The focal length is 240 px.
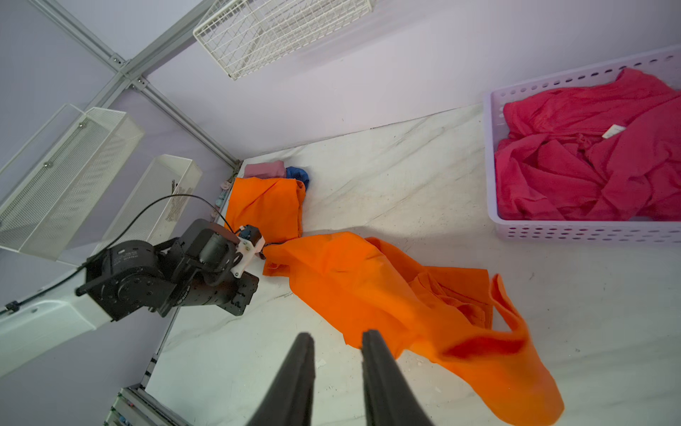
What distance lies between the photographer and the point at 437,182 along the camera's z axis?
0.493 meters

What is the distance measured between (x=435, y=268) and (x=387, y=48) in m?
0.405

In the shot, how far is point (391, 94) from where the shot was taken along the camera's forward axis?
1.832 feet

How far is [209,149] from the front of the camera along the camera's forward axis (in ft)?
2.947

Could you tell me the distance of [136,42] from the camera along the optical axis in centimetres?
60.3

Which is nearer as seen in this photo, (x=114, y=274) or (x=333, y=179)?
(x=114, y=274)

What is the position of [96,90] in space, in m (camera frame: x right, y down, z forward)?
(-0.634, -0.288, 0.628)

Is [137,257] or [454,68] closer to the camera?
[137,257]

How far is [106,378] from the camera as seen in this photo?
61.7 cm

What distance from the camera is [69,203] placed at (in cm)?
47.7

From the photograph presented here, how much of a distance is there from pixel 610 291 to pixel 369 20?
0.535 metres

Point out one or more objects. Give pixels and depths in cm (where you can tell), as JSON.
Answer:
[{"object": "cloth", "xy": [387, 295]}, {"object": "hot pink t-shirt", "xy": [590, 154], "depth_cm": 35.1}]

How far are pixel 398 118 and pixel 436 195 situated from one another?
233mm

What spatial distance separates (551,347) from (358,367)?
0.274 metres

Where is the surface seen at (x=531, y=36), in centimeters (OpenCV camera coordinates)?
(33.6, -27.6, 40.9)

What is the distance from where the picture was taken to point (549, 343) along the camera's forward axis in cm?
31.2

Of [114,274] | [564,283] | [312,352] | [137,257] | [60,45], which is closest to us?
[312,352]

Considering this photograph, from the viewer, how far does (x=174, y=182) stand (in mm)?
706
